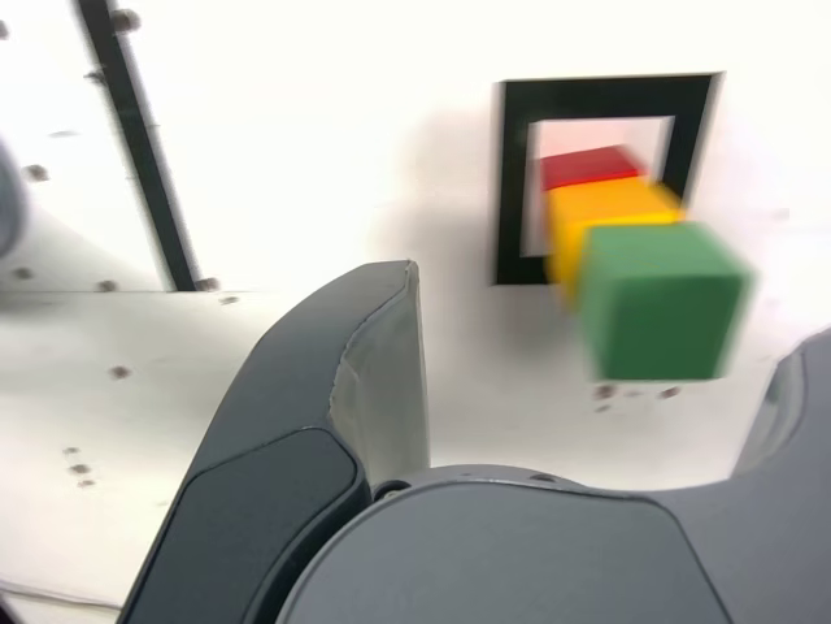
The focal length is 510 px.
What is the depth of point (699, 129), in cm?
23.3
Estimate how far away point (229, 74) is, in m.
0.235
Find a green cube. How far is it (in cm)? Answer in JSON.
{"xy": [662, 291], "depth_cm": 14.6}
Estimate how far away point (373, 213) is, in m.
0.266
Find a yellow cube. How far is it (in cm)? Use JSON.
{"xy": [630, 200], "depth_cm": 19.1}
